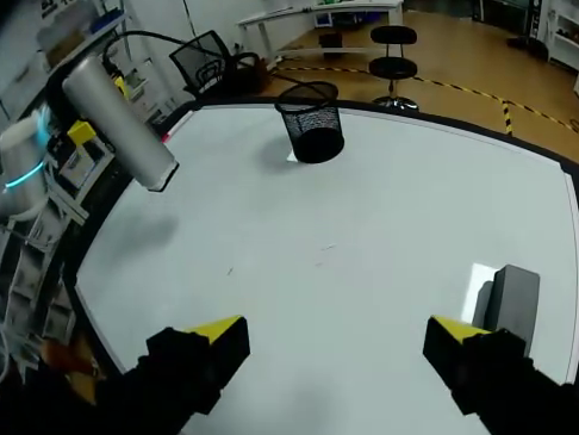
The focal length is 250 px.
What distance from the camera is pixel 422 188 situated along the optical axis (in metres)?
0.29

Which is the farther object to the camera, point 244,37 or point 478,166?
point 244,37

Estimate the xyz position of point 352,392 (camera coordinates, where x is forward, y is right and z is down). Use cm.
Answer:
(19.2, 5.3, 16.7)

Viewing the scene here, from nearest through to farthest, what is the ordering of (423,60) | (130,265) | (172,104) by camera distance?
(130,265)
(172,104)
(423,60)

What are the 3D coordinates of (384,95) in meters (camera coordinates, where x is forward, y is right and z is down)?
(1.743, 0.719, -0.990)

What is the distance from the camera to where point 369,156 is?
350mm

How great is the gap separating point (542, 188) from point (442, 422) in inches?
13.59

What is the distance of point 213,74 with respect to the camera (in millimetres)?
1750

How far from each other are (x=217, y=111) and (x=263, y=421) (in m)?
0.64

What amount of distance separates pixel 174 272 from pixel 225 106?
0.44m

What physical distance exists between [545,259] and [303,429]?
0.34 metres

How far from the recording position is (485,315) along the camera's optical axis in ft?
0.59

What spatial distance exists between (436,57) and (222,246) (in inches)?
116.47

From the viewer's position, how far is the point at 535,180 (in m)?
0.23

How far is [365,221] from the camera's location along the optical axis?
11.49 inches

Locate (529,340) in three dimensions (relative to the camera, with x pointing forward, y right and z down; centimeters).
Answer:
(12.4, 20.7, 11.0)

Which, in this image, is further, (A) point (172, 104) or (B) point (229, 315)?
(A) point (172, 104)

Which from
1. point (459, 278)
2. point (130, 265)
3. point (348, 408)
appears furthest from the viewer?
point (130, 265)

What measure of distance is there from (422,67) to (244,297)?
2629 mm

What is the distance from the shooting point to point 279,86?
88.59 inches

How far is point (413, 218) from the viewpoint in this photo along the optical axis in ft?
0.90

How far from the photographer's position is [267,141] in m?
0.44
